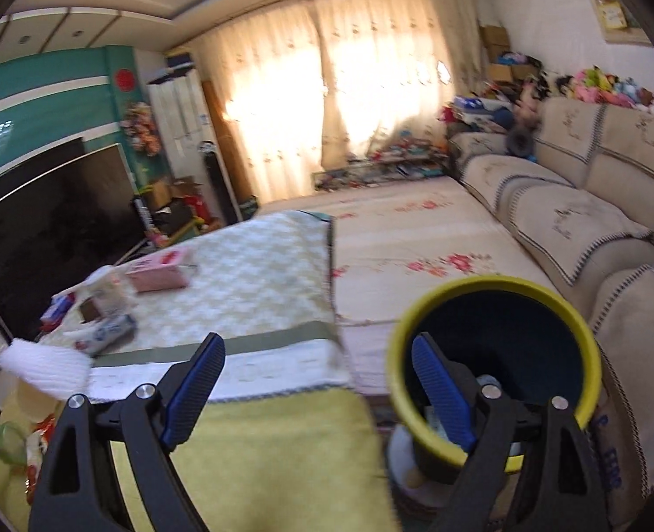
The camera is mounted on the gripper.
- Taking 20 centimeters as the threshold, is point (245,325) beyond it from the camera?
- Yes.
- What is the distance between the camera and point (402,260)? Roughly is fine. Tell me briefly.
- 122 centimeters.
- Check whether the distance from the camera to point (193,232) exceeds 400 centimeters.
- No.
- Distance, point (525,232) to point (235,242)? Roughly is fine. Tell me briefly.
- 119 centimeters
